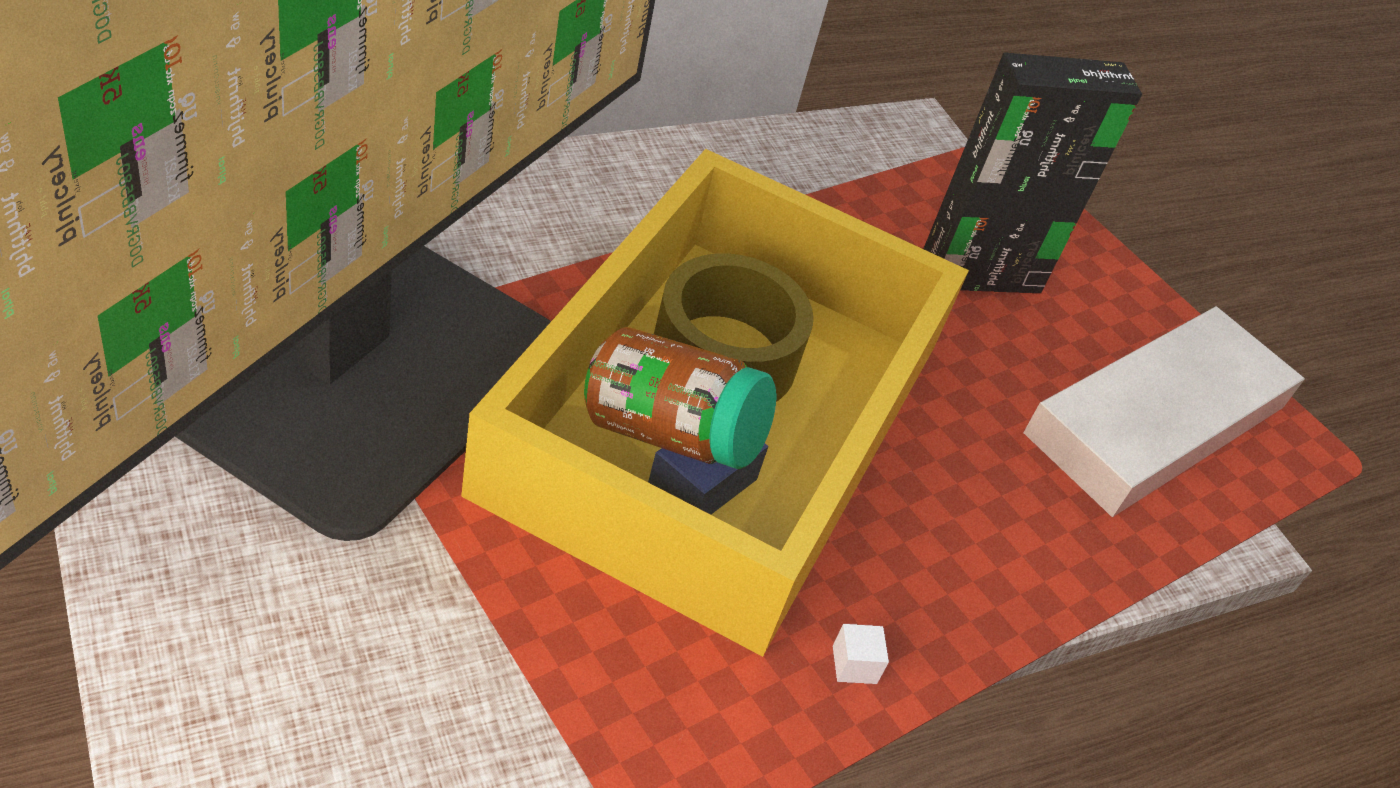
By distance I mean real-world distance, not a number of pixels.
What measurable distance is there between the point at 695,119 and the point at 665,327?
56.5 cm

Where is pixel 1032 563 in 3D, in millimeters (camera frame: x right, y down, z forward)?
(208, 106, 864)

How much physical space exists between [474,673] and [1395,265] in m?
2.039

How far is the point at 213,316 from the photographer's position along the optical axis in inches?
26.80

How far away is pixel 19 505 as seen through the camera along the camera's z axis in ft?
2.049

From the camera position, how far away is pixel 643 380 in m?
0.795

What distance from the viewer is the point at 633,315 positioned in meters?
0.933

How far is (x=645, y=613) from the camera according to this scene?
2.576 ft

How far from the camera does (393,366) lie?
0.861 meters

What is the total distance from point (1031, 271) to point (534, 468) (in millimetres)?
443

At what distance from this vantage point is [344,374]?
849mm

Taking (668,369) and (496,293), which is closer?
(668,369)

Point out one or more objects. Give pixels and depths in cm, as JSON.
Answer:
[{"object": "jar", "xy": [680, 398], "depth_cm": 78.4}, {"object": "box", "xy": [1161, 409], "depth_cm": 93.3}]

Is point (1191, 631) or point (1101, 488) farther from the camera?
point (1191, 631)

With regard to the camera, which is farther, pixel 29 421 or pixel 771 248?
pixel 771 248

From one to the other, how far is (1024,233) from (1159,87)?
1715 millimetres

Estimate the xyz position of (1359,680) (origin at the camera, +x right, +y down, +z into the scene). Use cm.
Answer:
(80.3, 34.9, 168.5)

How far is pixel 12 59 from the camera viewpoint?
493 millimetres
